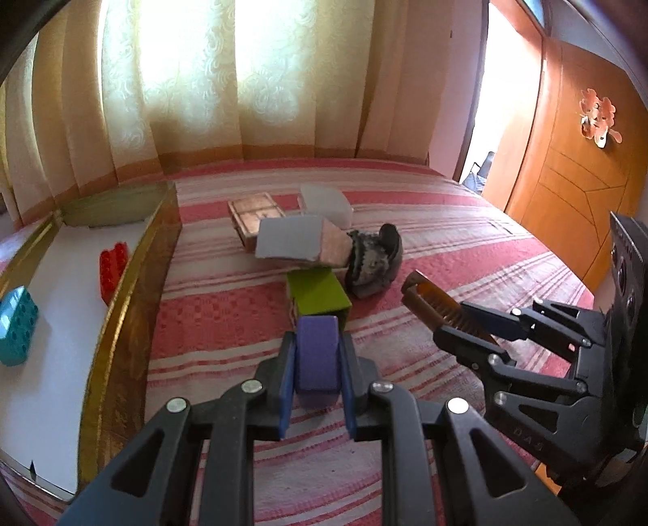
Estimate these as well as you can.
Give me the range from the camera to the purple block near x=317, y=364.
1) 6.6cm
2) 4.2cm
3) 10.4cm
3) 10.4cm
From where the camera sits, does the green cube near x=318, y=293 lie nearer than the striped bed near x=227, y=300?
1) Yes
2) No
1) Yes
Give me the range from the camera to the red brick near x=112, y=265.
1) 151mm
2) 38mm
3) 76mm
1) 151mm
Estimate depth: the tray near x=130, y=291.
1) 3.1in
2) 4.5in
2) 4.5in
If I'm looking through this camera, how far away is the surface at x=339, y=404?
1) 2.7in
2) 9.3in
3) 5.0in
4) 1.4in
3) 5.0in
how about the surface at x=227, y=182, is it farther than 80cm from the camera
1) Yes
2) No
2) No
